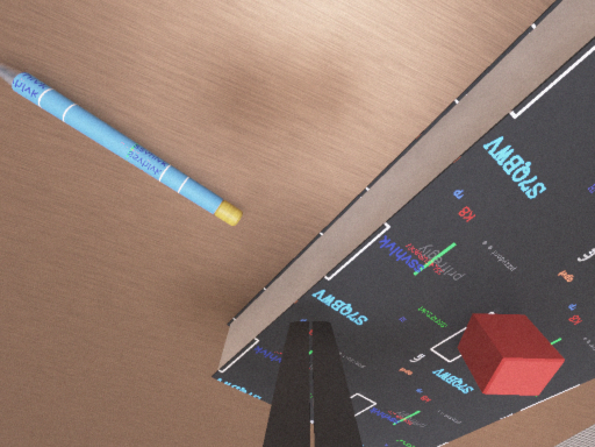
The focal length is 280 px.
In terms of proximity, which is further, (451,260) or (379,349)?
(379,349)

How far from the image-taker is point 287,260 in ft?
0.510

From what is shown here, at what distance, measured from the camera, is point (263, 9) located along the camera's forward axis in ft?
0.332

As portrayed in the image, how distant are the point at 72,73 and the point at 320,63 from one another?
3.89 inches

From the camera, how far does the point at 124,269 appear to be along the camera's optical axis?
16.0 centimetres

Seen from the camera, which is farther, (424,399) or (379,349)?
(424,399)

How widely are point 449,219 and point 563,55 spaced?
5.6 cm

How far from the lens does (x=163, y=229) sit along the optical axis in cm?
14.7

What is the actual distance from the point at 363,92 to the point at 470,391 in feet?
0.538

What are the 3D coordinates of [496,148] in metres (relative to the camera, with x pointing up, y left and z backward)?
(0.024, -0.063, -0.089)

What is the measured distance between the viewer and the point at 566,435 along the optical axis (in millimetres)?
242

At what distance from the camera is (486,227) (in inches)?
4.04

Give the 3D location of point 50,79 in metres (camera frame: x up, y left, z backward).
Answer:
(0.058, 0.100, -0.113)

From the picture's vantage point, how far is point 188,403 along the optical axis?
227 mm

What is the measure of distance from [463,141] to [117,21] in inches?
5.19

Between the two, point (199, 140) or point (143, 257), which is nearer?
point (199, 140)

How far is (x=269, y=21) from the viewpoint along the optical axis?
0.337ft
